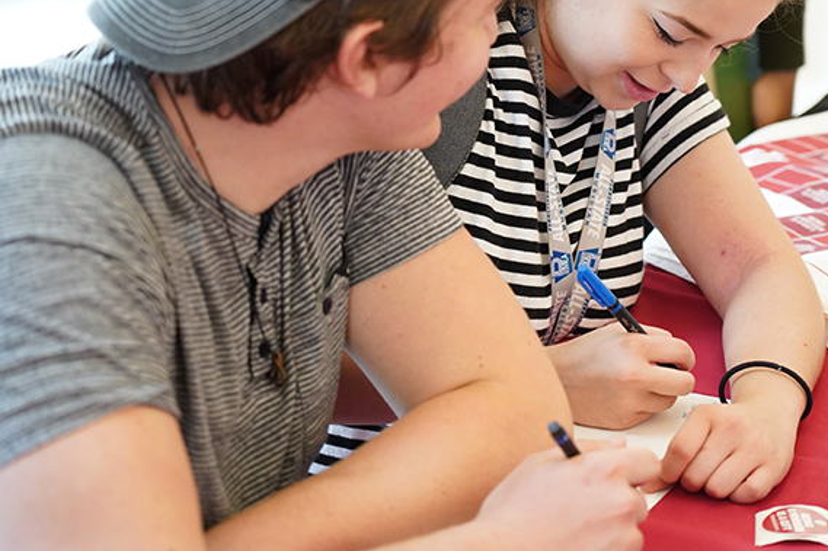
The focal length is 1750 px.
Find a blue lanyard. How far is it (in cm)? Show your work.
Pixel: (558, 226)
Opposite edges: (534, 10), (569, 333)
Apparent size = sqrt((569 - 534)**2 + (333 - 10)**2) = 325 px
Actual size ~ 24.7 cm
Distance from the camera = focal length * actual size / apparent size = 1750 * 24.7 / 325 = 133.0 cm
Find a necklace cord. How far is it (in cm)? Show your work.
Pixel: (236, 256)
Opposite edges: (160, 76), (285, 381)
Apparent size = sqrt((285 - 160)**2 + (381 - 76)**2) = 330 px
Actual size ~ 19.5 cm
Distance from the camera = focal length * actual size / apparent size = 1750 * 19.5 / 330 = 103.4 cm
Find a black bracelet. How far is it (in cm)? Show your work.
Pixel: (766, 367)
Opposite edges: (722, 375), (809, 388)
Apparent size = sqrt((809 - 722)**2 + (388 - 375)**2) = 88 px
Actual size ~ 6.2 cm
Distance from the camera = focal length * actual size / apparent size = 1750 * 6.2 / 88 = 123.3 cm
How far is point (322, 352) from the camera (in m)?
1.054
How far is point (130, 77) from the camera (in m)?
0.966
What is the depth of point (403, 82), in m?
0.969
